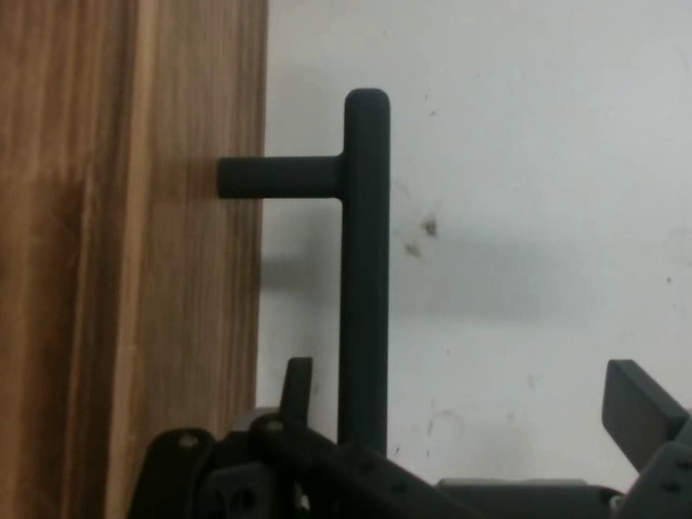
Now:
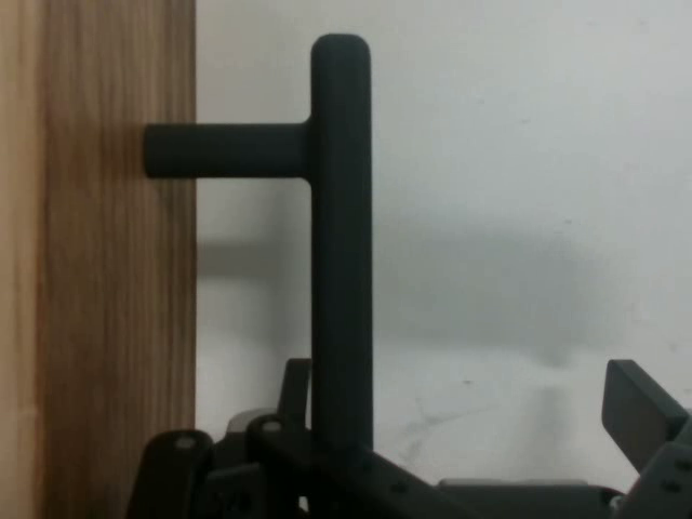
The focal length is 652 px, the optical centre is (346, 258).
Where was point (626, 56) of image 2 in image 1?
out of view
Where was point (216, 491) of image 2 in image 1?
on the gripper
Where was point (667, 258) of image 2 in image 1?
out of view
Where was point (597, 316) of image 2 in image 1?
out of view
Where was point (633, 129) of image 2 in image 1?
out of view
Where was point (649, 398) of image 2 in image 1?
on the gripper
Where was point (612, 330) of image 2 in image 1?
out of view
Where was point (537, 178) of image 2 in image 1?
out of view
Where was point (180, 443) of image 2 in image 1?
on the gripper
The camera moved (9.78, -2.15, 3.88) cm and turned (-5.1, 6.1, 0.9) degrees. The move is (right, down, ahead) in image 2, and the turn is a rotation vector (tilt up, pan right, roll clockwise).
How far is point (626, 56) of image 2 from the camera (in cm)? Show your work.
In image 1: out of view, so can't triangulate
Estimated depth ≈ 23.4 cm
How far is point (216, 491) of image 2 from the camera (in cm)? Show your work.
In image 1: it moves with the camera, so can't triangulate
Estimated depth ≈ 11.2 cm
